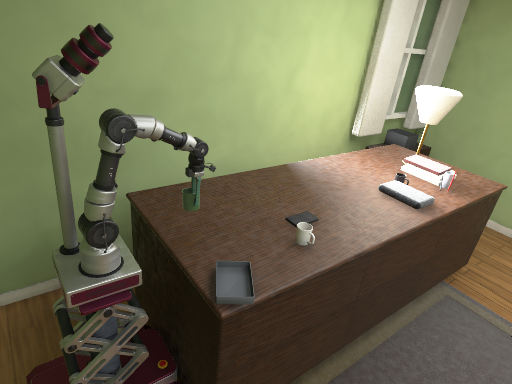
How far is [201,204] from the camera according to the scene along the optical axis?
200.5 centimetres

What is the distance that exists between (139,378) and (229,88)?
6.481 ft

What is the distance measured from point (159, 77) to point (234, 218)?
1102 millimetres

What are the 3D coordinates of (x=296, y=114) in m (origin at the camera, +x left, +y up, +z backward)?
(-0.371, 0.711, -3.154)

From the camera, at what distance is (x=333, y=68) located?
3.186 meters

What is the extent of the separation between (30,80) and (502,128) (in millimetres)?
4377

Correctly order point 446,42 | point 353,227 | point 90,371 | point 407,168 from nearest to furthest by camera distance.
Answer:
1. point 90,371
2. point 353,227
3. point 407,168
4. point 446,42

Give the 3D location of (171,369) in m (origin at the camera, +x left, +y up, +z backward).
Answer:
(0.424, -0.891, -1.726)

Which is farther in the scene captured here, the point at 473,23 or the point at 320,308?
the point at 473,23

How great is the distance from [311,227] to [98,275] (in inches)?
39.15

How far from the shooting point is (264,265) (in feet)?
5.147

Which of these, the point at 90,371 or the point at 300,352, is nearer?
the point at 90,371

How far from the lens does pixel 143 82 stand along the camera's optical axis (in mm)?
2222

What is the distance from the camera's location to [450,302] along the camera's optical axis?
2779mm

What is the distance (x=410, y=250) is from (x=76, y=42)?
2.085m

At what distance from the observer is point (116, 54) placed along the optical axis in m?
2.060

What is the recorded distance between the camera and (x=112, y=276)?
1.339 metres

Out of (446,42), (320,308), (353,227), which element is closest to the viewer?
(320,308)

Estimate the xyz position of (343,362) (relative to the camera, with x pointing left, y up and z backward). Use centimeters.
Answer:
(-54.8, -106.8, -215.4)

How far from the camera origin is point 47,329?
84.94 inches

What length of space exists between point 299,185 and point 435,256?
116.3 centimetres

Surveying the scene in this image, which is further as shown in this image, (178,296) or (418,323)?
(418,323)

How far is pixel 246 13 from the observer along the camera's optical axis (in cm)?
244.3
